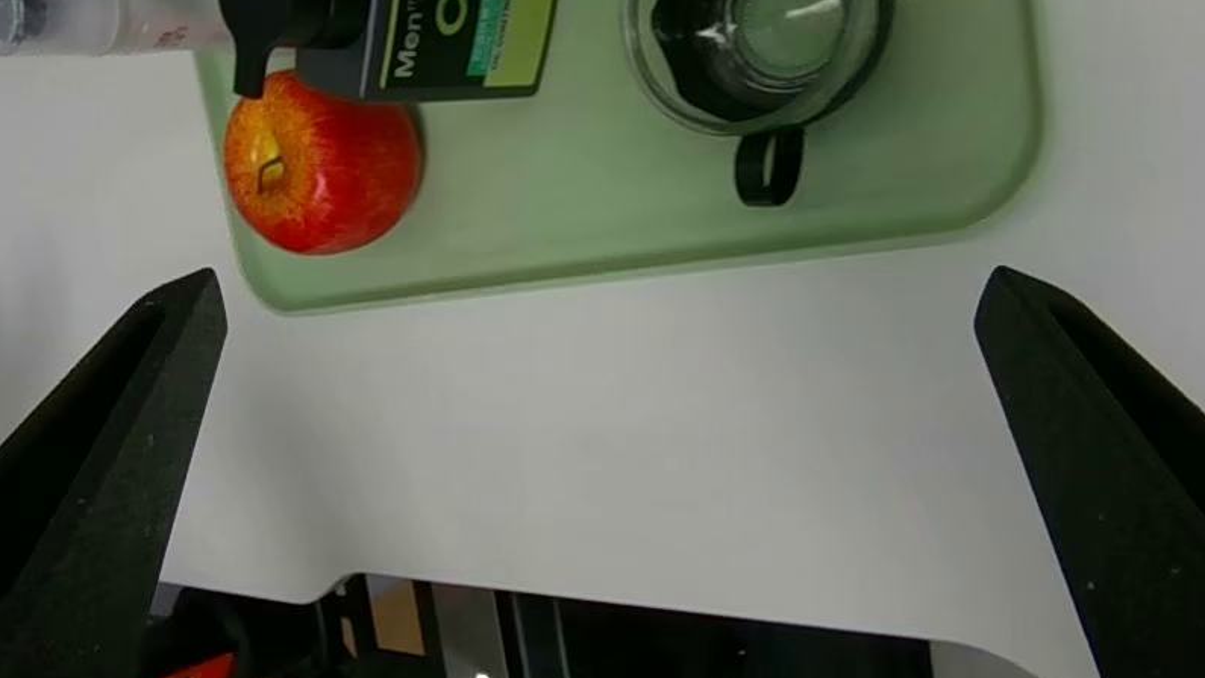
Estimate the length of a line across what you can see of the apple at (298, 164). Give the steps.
Physical size ≈ 8.1 cm
Edge pixels: (224, 141), (411, 199)
Size in pixels = sqrt((411 - 224)^2 + (199 - 141)^2) = 196 px
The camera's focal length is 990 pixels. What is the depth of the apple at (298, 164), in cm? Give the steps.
Depth = focal length * physical size / size in pixels = 990 * 8.1 / 196 = 40.9 cm
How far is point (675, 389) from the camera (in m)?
0.383
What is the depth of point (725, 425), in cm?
37.4
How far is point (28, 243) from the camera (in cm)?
64.9
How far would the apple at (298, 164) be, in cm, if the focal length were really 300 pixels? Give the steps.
Depth = focal length * physical size / size in pixels = 300 * 8.1 / 196 = 12.4 cm
